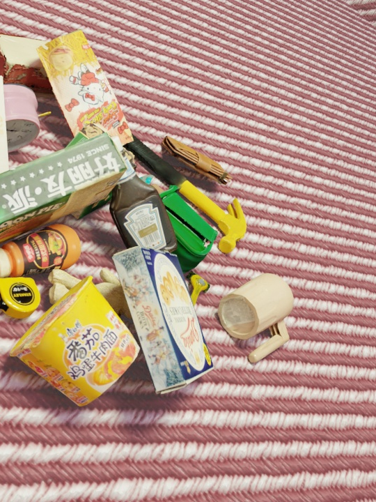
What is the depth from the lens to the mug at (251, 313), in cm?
104.9
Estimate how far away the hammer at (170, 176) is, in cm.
118.9
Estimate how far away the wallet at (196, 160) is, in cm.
123.1
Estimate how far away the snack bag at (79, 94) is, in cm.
110.1
